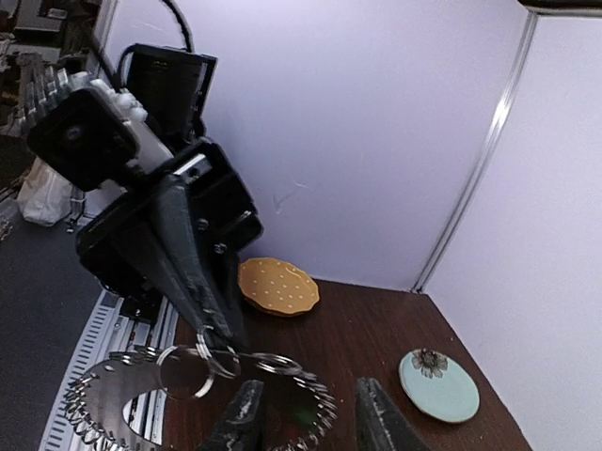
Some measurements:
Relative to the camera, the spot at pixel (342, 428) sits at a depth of 431 millimeters.
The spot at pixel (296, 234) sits 832 millimeters from the camera.
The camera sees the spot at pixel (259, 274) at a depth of 731 millimeters.
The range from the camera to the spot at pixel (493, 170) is 794 millimeters.
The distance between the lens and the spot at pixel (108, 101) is 105 millimeters.
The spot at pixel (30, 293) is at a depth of 415 millimeters.
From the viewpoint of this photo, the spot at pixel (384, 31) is 633 millimeters away.
